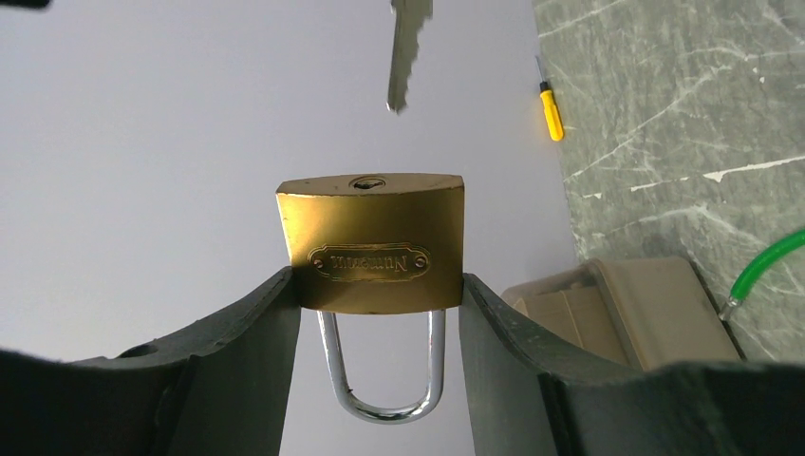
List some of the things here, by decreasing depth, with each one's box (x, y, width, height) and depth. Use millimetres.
- yellow screwdriver: [535, 57, 29, 85]; 651 mm
- beige plastic box: [501, 257, 238, 113]; 398 mm
- green hose: [719, 229, 86, 92]; 360 mm

